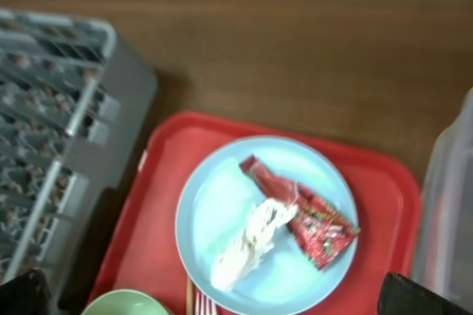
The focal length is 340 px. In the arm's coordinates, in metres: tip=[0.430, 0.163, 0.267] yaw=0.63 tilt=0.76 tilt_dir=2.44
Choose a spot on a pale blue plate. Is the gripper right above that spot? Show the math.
Pale blue plate: at (286, 285)
Going straight down, the gripper lands at: (274, 274)
Gap right in the picture ≈ 0.010 m
Gap up in the picture ≈ -0.011 m
Picture right, in the arm's axes = (cos(yaw), sin(yaw)) = (cos(0.63), sin(0.63)) = (0.808, 0.589)
Picture up, in the arm's axes = (-sin(yaw), cos(yaw)) = (-0.589, 0.808)
Move = gap right × picture right + gap up × picture up = 0.010 × (0.808, 0.589) + (-0.011) × (-0.589, 0.808) = (0.015, -0.003) m
New position = tip + move = (0.430, 0.163) + (0.015, -0.003) = (0.445, 0.160) m
Length of the move = √(0.015² + (-0.003)²) = 0.015 m
Lined up (within 0.02 m)? 0.015 < 0.02, so yes
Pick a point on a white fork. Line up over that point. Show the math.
White fork: at (206, 309)
Going straight down, the gripper lands at: (274, 274)
Gap right in the picture ≈ -0.071 m
Gap up in the picture ≈ -0.035 m
Picture right, in the arm's axes = (cos(yaw), sin(yaw)) = (cos(0.63), sin(0.63)) = (0.808, 0.589)
Picture up, in the arm's axes = (-sin(yaw), cos(yaw)) = (-0.589, 0.808)
Move = gap right × picture right + gap up × picture up = -0.071 × (0.808, 0.589) + (-0.035) × (-0.589, 0.808) = (-0.037, -0.070) m
New position = tip + move = (0.430, 0.163) + (-0.037, -0.070) = (0.393, 0.093) m
Length of the move = √((-0.037)² + (-0.070)²) = 0.079 m
Lined up before the move (within 0.02 m)? 0.079 ≥ 0.02, so no
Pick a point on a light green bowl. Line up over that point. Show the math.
Light green bowl: at (124, 307)
Going straight down, the gripper lands at: (274, 274)
Gap right in the picture ≈ -0.159 m
Gap up in the picture ≈ -0.034 m
Picture right, in the arm's axes = (cos(yaw), sin(yaw)) = (cos(0.63), sin(0.63)) = (0.808, 0.589)
Picture up, in the arm's axes = (-sin(yaw), cos(yaw)) = (-0.589, 0.808)
Move = gap right × picture right + gap up × picture up = -0.159 × (0.808, 0.589) + (-0.034) × (-0.589, 0.808) = (-0.108, -0.121) m
New position = tip + move = (0.430, 0.163) + (-0.108, -0.121) = (0.322, 0.042) m
Length of the move = √((-0.108)² + (-0.121)²) = 0.162 m
Lined up before the move (within 0.02 m)? 0.162 ≥ 0.02, so no
